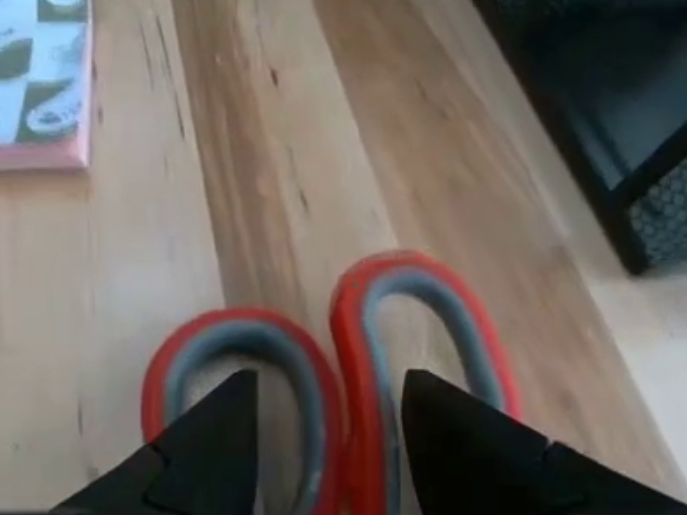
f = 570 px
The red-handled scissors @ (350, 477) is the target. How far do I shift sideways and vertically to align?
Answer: right by 2 mm; down by 14 mm
